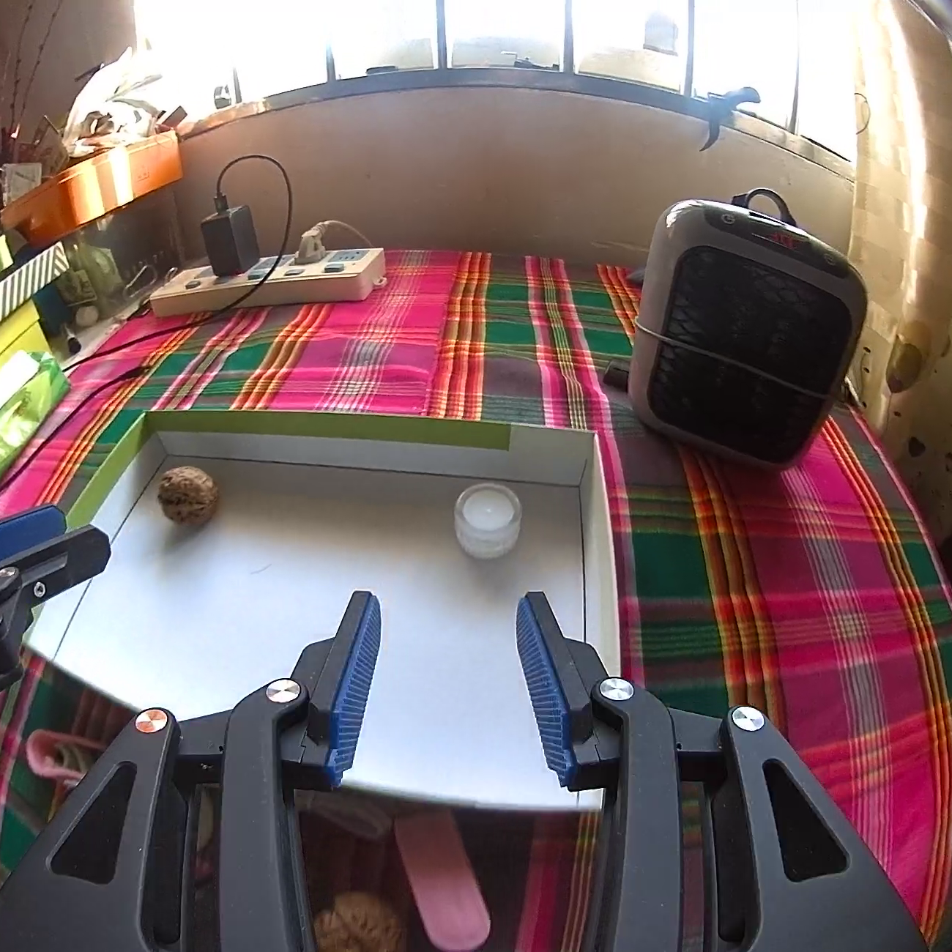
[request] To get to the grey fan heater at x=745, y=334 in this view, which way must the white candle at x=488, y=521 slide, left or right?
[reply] right
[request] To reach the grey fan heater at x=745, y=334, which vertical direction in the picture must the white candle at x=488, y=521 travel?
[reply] up
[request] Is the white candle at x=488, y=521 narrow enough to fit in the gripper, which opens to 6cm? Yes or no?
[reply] yes
